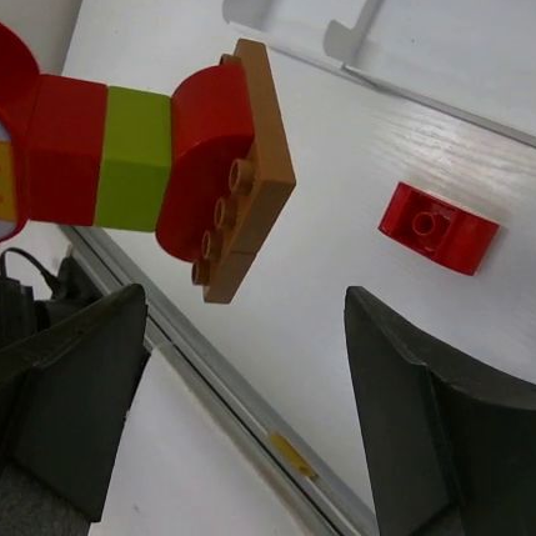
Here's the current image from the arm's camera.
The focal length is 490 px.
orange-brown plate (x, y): <254, 168>
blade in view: nope
